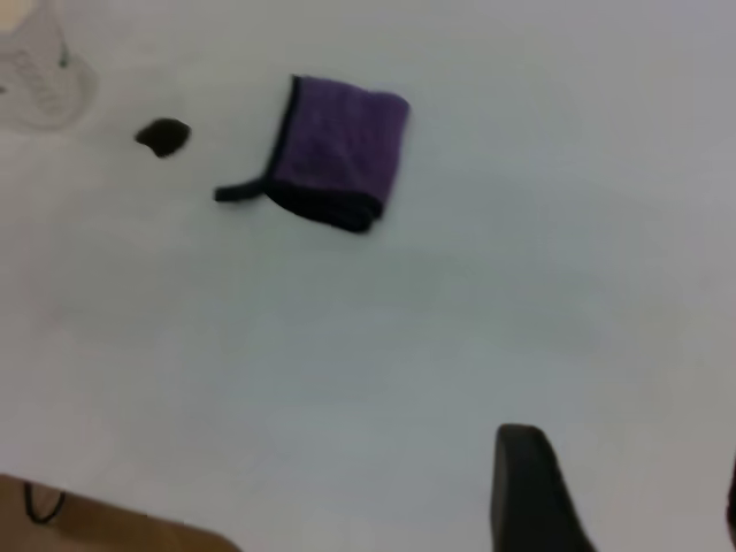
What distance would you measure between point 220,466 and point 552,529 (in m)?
0.414

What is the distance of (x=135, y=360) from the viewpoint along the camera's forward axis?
1.660 ft

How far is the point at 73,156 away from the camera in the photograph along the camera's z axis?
57.6cm

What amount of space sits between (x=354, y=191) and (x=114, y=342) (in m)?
0.212

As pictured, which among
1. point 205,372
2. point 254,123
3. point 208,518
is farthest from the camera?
point 254,123

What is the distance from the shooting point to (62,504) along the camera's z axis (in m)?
0.471

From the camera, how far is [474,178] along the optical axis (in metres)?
0.572

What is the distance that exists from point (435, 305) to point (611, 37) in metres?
0.311

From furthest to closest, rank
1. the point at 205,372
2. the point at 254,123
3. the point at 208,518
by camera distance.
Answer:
the point at 254,123
the point at 205,372
the point at 208,518

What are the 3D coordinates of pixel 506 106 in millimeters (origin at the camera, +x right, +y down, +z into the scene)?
(124, -151, 601)

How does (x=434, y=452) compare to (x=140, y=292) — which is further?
(x=140, y=292)

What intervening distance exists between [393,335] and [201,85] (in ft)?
0.918

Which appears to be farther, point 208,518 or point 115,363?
point 115,363

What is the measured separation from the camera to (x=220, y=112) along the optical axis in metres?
0.597

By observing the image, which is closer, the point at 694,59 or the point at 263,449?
the point at 263,449

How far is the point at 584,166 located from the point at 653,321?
140 millimetres

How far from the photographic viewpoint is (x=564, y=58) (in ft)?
2.046

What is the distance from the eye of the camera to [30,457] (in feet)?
1.570

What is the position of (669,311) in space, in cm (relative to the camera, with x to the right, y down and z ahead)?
(22.9, 2.2, 52.5)

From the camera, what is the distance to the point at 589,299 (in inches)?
20.80

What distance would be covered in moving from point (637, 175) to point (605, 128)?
1.99 inches

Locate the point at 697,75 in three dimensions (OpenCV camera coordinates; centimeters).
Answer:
(29.3, -18.1, 61.7)

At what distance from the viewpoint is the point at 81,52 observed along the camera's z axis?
24.45 inches
